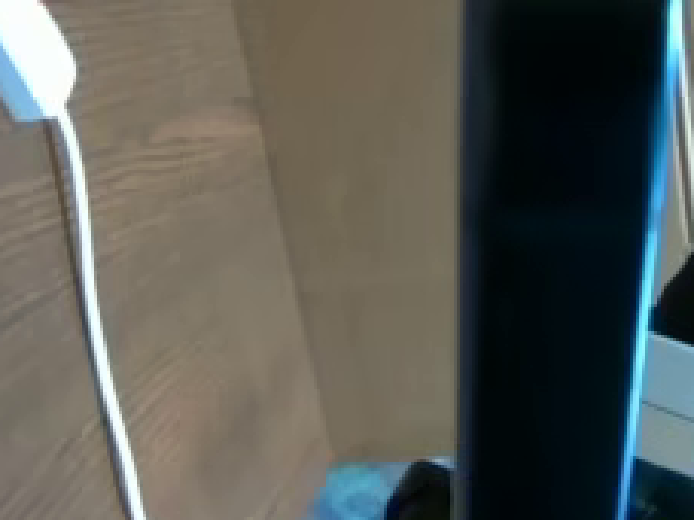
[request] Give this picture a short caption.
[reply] A dark upright object beside a white cable on a wood-grain surface.
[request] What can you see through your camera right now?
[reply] I see a blurry close-up of a tall black object with a bluish edge, next to a wood-grain surface with a white cable and connector against it, and some blue and black items at the bottom.
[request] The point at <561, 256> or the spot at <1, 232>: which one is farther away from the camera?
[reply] spot at <1, 232>
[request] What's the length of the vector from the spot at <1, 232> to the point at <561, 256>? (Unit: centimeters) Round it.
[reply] 62
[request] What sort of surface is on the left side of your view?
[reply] A brown wood-grain surface
